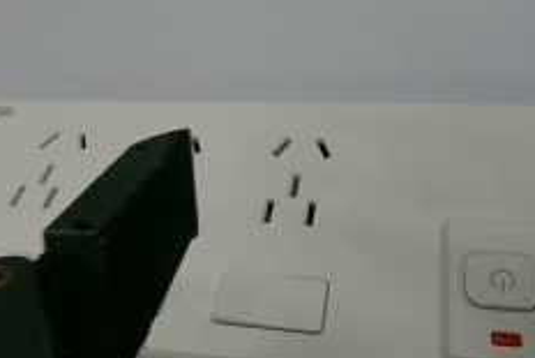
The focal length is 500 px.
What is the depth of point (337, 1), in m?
0.24
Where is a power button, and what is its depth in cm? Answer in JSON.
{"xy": [499, 282], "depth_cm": 12.3}
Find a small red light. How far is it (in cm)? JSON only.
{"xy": [506, 340], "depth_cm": 11.5}
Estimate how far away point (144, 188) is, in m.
0.08
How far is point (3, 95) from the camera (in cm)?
23.6
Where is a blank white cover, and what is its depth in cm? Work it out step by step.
Location: (270, 301)
Edge pixels: (217, 294), (326, 308)
Apparent span = √((326 − 217)² + (308 − 294)²) = 110 px
Real span ≈ 3.0 cm
Distance = focal length × real span ÷ apparent span = 500 × 3.0 ÷ 110 = 13.6 cm
